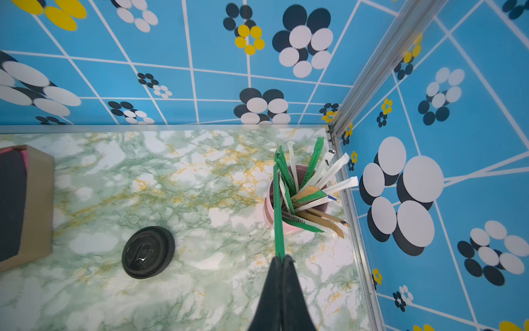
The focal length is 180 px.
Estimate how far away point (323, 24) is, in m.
0.342
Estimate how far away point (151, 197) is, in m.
0.435
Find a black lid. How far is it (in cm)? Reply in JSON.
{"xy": [147, 254], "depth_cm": 36.4}
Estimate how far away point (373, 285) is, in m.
0.421
